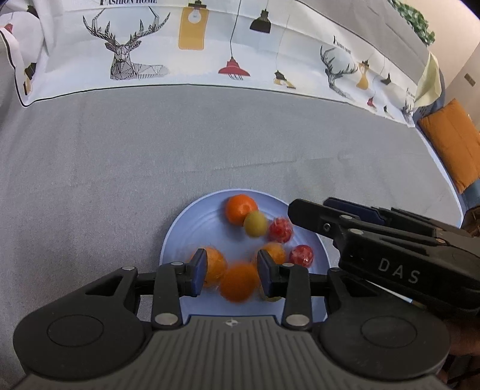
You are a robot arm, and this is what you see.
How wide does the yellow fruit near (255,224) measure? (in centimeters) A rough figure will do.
approximately 3 cm
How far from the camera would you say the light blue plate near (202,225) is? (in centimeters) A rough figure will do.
approximately 25 cm
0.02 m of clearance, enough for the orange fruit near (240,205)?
no
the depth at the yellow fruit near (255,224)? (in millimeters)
approximately 247 mm
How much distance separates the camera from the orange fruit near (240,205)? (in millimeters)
approximately 255 mm
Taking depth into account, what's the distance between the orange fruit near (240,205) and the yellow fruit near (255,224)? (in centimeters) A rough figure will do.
approximately 3 cm
